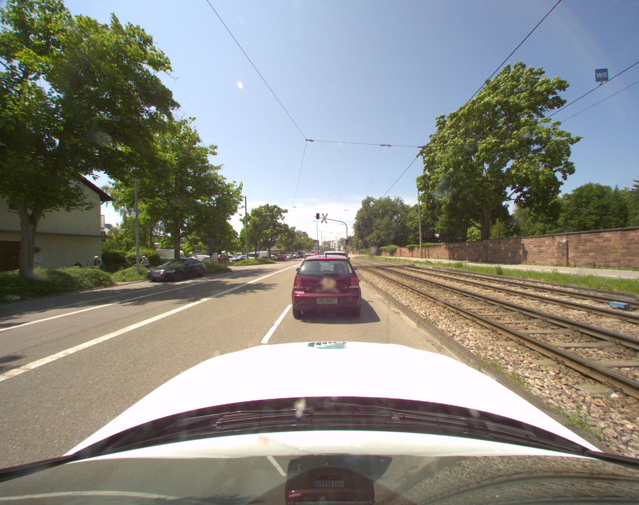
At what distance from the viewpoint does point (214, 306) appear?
6.87 m

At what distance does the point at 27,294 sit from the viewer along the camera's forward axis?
31.4 ft

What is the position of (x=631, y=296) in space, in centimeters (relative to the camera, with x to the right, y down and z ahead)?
(872, 125, 677)

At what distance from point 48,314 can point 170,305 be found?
335cm

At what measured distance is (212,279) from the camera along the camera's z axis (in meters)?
15.6

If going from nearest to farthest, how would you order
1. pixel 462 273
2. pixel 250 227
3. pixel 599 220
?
pixel 462 273 → pixel 250 227 → pixel 599 220

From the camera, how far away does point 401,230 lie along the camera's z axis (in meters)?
71.1

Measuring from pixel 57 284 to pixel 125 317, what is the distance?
8574mm

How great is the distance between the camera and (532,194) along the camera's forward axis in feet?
67.4

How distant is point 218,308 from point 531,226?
87109 millimetres

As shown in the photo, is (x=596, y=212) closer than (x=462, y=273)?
No

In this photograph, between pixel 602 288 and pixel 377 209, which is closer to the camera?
pixel 602 288

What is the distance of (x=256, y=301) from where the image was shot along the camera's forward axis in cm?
754

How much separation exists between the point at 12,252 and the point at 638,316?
91.5 ft

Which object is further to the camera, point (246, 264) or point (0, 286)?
point (246, 264)

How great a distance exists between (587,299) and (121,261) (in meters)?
29.4

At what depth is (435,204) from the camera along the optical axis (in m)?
26.7

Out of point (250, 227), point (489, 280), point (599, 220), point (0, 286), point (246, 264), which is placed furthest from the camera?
point (599, 220)

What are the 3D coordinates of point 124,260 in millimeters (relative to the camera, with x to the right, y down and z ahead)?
(-17855, 793, 21439)

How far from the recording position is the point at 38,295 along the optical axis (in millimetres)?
9784

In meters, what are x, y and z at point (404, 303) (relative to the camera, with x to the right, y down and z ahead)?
(2.33, 1.49, 6.94)

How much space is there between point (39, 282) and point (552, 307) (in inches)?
722

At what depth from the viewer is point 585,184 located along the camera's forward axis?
193 ft
